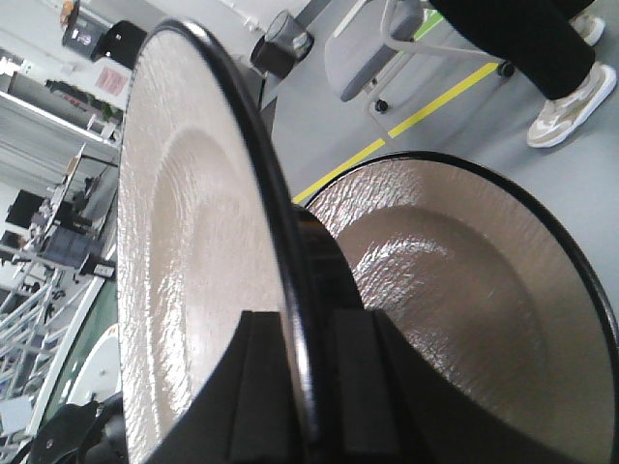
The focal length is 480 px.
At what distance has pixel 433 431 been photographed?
0.070m

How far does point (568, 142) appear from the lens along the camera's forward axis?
1.314 metres

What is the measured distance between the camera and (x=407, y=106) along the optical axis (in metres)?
2.116

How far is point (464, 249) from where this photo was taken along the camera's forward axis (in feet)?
0.737

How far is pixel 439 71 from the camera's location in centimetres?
199.1

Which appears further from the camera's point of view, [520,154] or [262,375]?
[520,154]

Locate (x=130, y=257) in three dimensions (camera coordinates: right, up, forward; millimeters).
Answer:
(-95, -21, 252)

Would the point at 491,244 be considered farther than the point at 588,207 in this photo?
No

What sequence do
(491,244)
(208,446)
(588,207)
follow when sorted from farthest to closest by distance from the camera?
1. (588,207)
2. (491,244)
3. (208,446)

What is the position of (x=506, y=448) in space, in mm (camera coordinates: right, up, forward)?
(26, -31, 66)

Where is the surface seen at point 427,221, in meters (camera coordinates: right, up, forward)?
(0.057, -0.002, 0.239)

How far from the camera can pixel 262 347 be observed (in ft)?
0.305

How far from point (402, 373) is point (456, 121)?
181.0 centimetres

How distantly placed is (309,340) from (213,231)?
119mm

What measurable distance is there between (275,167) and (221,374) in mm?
44

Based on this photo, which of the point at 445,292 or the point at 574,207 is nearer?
the point at 445,292

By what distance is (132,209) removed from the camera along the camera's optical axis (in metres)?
0.248

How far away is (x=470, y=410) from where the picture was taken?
7.5cm

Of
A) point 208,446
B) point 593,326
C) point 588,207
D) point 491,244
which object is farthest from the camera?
point 588,207

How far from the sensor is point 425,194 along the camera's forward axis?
0.238 meters

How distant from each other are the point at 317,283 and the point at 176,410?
15.0cm

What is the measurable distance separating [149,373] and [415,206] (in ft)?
0.514

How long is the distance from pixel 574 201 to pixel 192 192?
1.272 m
